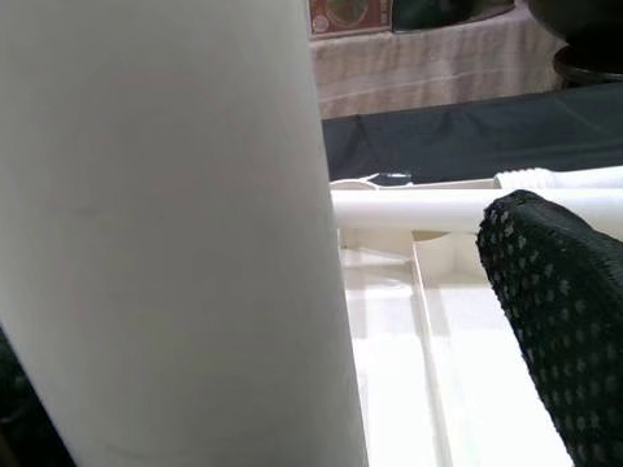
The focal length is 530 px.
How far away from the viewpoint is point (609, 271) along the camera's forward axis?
7.0cm

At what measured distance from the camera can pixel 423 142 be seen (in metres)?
0.52

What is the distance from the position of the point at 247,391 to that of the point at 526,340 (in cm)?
4.7

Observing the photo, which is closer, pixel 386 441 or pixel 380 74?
pixel 386 441

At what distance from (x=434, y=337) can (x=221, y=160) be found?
9.92 inches

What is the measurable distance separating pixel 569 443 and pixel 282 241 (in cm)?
5.0

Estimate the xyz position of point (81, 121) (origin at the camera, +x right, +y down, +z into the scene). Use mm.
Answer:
(-22, -11, 48)

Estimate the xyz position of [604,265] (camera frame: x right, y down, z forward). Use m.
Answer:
(0.038, 0.004, 0.071)

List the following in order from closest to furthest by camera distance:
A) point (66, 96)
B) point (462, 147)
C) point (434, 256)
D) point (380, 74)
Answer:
point (66, 96) → point (434, 256) → point (462, 147) → point (380, 74)

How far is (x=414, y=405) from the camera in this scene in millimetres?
237

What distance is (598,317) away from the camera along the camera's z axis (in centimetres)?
6.8

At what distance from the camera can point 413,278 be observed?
0.32m

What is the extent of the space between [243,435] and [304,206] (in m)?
0.03

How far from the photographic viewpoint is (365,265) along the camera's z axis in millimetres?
338

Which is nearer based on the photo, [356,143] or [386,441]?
[386,441]

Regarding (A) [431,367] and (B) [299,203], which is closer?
(B) [299,203]

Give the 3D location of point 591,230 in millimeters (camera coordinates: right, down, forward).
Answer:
(41, -1, 80)

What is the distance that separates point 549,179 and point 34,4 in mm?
339

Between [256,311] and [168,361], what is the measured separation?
0.44 inches

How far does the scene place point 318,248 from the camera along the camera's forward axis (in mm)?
66

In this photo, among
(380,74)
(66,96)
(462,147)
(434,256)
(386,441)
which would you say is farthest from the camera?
(380,74)

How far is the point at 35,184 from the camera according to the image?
51 mm

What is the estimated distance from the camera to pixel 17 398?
0.06 meters
